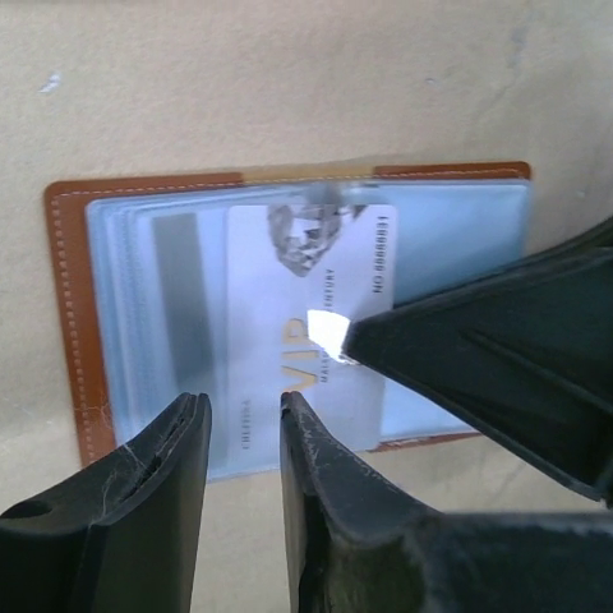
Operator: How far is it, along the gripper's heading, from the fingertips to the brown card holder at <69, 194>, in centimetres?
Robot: 4.8 centimetres ahead.
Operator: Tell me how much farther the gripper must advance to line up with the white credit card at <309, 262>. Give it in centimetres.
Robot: 4.7 centimetres along the approach axis.
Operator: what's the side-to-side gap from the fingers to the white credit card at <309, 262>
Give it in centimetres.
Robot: Close to 2.0 centimetres right.
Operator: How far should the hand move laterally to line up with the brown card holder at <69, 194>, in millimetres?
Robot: 50 millimetres left or so.
